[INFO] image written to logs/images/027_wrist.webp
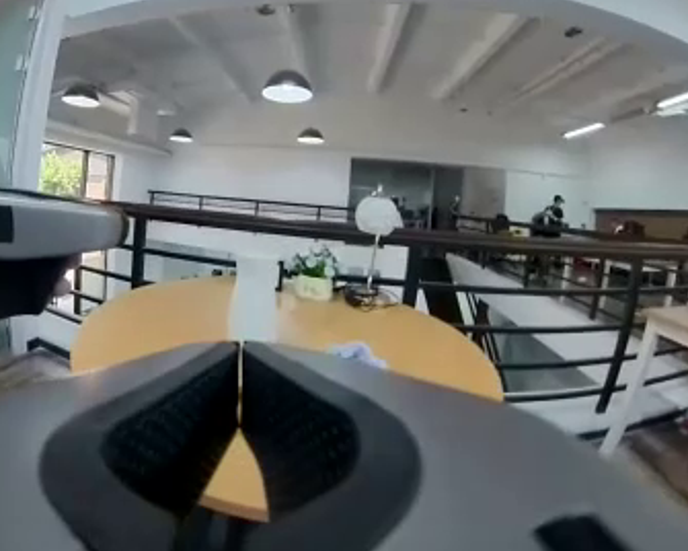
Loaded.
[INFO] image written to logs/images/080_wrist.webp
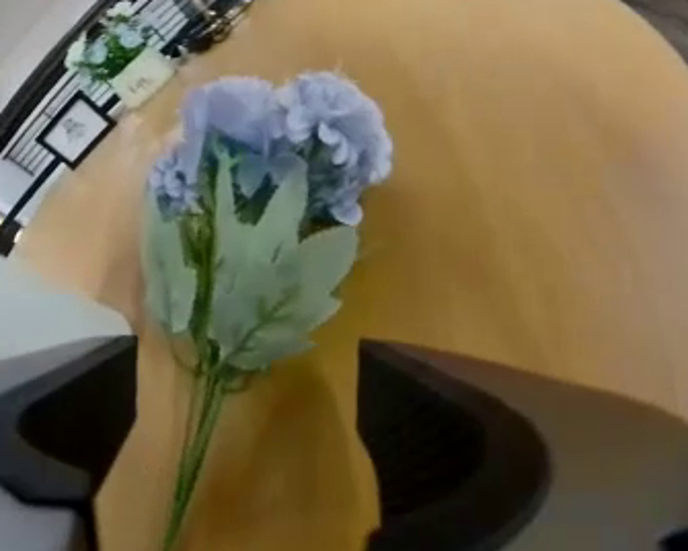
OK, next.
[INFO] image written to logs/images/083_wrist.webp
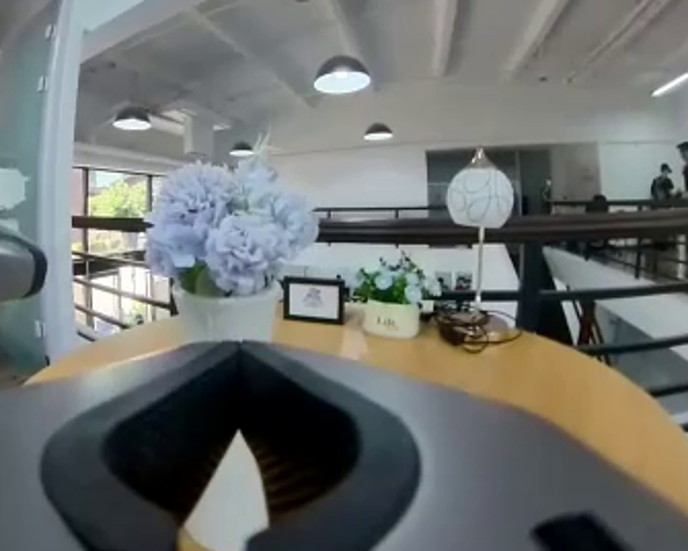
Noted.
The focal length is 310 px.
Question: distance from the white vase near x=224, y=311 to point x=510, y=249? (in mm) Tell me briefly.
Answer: The straight-line distance between the white vase near x=224, y=311 and point x=510, y=249 is 4566 millimetres.

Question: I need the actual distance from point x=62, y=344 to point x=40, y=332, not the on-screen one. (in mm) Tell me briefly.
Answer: The vector from point x=62, y=344 to point x=40, y=332 has a length of 140 millimetres.

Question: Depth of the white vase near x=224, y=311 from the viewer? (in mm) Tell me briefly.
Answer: In this image, the depth of the white vase near x=224, y=311 is roughly 187 millimetres.

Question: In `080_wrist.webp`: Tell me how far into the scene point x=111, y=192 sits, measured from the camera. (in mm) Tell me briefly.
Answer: Relative to the camera, point x=111, y=192 sits at a depth of 315 millimetres.

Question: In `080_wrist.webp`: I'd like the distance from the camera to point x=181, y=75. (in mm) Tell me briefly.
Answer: The distance between the lens and point x=181, y=75 is 401 millimetres.

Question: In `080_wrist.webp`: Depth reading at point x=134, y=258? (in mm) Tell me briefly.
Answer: Measured from the camera, point x=134, y=258 is 233 millimetres away.

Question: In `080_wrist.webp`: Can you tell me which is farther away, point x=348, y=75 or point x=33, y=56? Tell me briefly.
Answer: Of the pair point x=348, y=75 and point x=33, y=56, the one farther out is point x=33, y=56.

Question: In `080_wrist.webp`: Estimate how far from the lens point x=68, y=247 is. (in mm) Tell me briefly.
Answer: Along the camera's viewing axis, point x=68, y=247 is 302 millimetres out.

